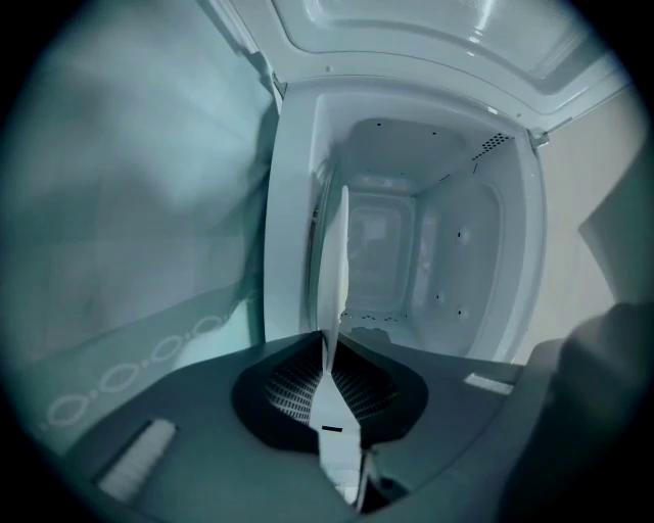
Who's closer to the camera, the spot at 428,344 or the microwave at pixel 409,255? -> Closer: the spot at 428,344
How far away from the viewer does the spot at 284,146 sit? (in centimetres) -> Somewhere near 7.7 centimetres.
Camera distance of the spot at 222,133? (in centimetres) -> Maybe 6.1 centimetres.
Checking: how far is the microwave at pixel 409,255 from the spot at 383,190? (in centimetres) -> They're about 13.5 centimetres apart.
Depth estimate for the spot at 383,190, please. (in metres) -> Looks like 0.259 metres.
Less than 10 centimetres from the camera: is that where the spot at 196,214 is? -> Yes
